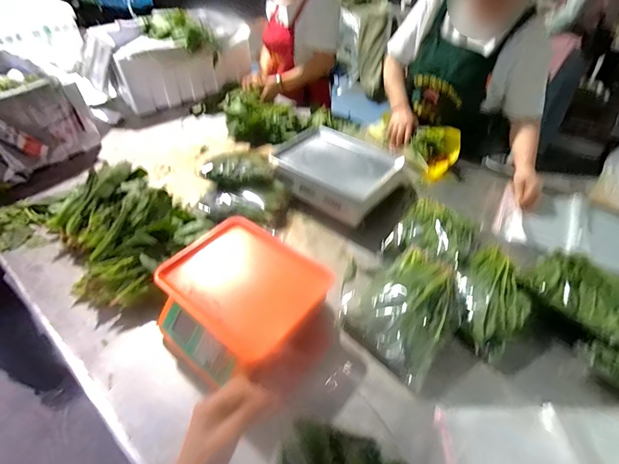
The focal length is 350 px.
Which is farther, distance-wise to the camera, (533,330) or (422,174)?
(422,174)

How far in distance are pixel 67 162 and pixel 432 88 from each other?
129.9cm

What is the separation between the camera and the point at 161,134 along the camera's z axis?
1.457 m

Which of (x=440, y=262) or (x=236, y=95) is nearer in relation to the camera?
(x=440, y=262)

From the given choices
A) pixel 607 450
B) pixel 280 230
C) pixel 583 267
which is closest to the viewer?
pixel 607 450

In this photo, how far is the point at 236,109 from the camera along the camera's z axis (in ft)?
4.604

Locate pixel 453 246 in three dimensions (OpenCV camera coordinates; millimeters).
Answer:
(336, 35, 808)

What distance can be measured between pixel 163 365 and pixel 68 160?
94.3cm

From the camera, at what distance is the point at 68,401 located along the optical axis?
4.532ft

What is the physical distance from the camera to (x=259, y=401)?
1.192 ft

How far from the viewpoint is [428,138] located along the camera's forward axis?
3.789ft

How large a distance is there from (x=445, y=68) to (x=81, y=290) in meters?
1.214

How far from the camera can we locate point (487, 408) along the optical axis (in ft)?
2.008

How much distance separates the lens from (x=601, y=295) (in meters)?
0.680

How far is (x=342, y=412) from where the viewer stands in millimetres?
616

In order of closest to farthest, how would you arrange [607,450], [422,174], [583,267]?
[607,450]
[583,267]
[422,174]

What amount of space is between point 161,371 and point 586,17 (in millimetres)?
2774

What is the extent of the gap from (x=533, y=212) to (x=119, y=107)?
176.1 centimetres

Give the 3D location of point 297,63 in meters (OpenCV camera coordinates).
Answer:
(-0.051, -0.735, 1.508)

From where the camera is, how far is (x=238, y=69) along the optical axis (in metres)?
1.676

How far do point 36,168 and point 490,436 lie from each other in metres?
1.478

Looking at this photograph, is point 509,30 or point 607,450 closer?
point 607,450

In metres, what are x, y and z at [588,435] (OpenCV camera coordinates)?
(0.480, 0.350, 0.596)
